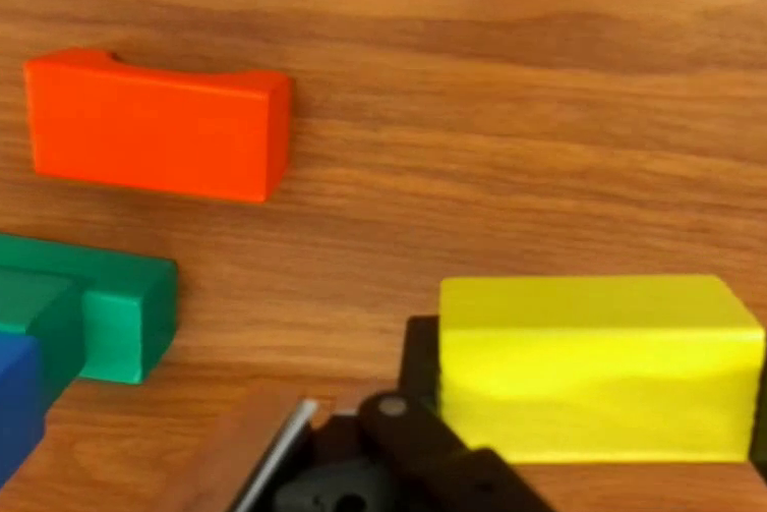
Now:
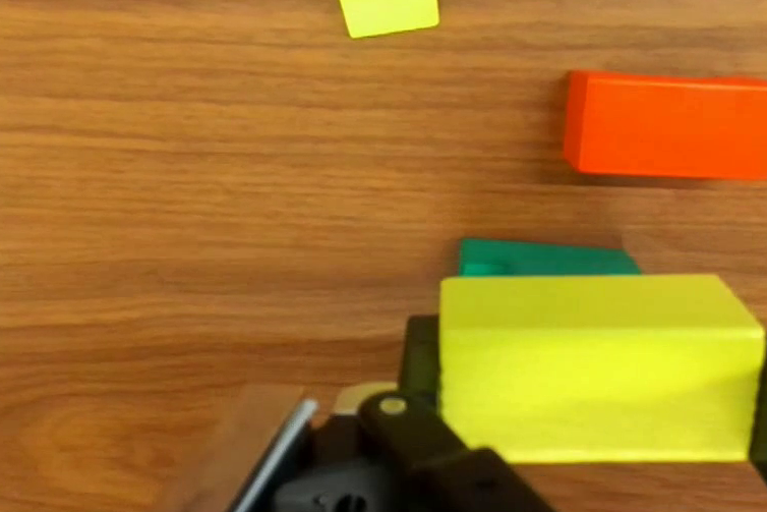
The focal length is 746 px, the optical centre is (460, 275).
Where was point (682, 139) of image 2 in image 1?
[154, 147]
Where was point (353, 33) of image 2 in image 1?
out of view
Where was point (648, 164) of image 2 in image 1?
[118, 172]
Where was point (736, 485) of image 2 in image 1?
out of view
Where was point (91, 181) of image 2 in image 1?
out of view
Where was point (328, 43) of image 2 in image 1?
out of view
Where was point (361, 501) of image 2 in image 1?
on the gripper
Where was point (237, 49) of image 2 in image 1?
out of view
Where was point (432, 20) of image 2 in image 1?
out of view
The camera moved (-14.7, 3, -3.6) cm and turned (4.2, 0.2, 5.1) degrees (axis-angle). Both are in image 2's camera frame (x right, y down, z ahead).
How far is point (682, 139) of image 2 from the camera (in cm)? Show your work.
Same point in image 1: (154, 147)
Lens distortion: small
Corrected for the turn = (154, 147) rotated by (-4.2, -0.2, -5.1) degrees = (146, 230)
Shift in x = 146 − 682 = -536 px
Pixels from centre = 146 − 460 = -314 px
Depth = (focal length × move right − pixels from centre × move ahead) ÷ shift = (746 × (-14.7) − (-314) × (-3.6)) ÷ (-536) = (-10966.2 − 1130.4) ÷ (-536) = -12096.6 ÷ (-536) = 22.6 cm
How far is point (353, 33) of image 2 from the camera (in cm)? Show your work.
Same point in image 1: out of view, so can't triangulate
Depth ≈ 23.7 cm
